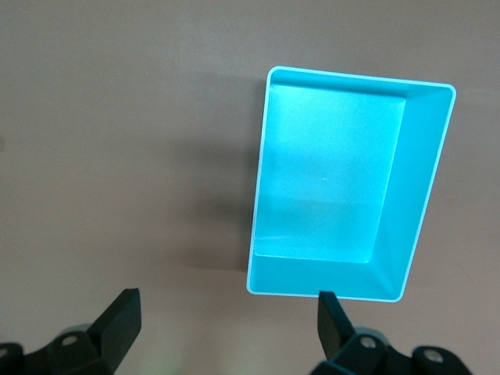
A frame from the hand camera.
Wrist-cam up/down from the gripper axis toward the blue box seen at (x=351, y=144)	up
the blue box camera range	50 cm
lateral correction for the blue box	right
